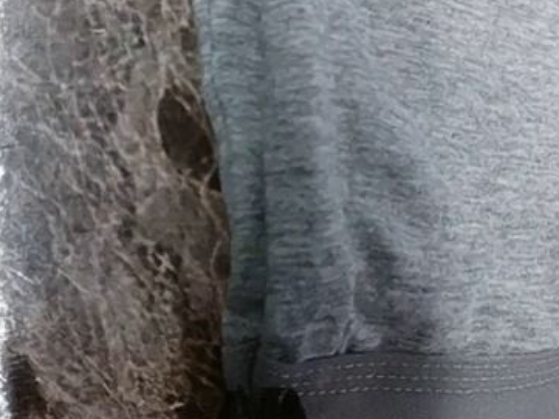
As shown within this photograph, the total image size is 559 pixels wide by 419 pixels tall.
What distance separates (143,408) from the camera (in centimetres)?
9.6

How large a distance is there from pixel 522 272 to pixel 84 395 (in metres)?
0.09

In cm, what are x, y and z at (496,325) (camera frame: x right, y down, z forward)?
(4.8, 2.6, 10.9)

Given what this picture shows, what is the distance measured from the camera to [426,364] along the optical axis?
10.7 centimetres

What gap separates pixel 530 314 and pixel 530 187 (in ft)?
0.10

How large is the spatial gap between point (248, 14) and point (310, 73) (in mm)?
16

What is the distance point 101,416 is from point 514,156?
9.9 centimetres

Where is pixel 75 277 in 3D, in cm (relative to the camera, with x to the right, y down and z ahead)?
(-3.7, 1.3, 9.0)

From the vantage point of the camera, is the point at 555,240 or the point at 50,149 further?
the point at 555,240

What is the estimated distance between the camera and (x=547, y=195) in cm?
10.8

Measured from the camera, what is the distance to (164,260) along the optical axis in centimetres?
9.4

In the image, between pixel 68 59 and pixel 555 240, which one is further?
pixel 555 240

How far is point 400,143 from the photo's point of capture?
10.0 cm

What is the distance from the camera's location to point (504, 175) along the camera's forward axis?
0.10 m

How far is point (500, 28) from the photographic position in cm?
10.2

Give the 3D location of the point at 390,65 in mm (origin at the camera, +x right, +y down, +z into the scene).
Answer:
(22, -27, 98)

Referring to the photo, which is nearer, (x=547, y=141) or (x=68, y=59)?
(x=68, y=59)

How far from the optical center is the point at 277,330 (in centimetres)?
9.8

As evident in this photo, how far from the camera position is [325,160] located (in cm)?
9.6

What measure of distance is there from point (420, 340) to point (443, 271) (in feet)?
0.05

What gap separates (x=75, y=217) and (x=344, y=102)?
2.10 inches
